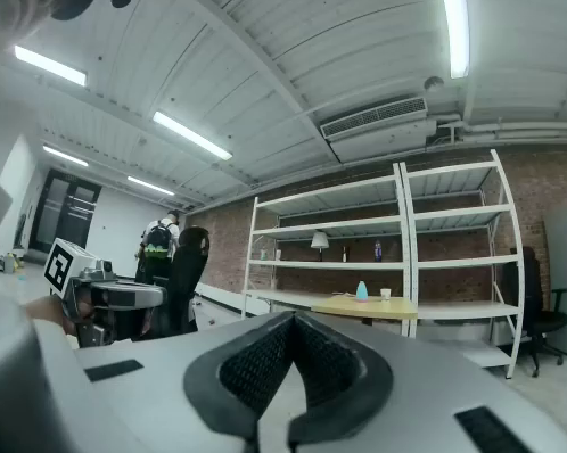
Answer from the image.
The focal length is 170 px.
The camera is separated from the container at column 361, row 290 by 109 centimetres.
The distance from the camera to the cup at column 385, row 294 is 102 centimetres.
Measured from the camera, the surface at column 288, row 189 is 322 centimetres away.
Between the surface at column 282, row 71 and the surface at column 327, row 145, the one more in the foreground is the surface at column 282, row 71.
From the lens, the surface at column 158, row 134 is about 231 centimetres away.
The camera sees the surface at column 340, row 209 at a depth of 241 centimetres.
The surface at column 241, row 200 and the surface at column 150, row 133 differ in depth, and the closer of them is the surface at column 150, row 133.
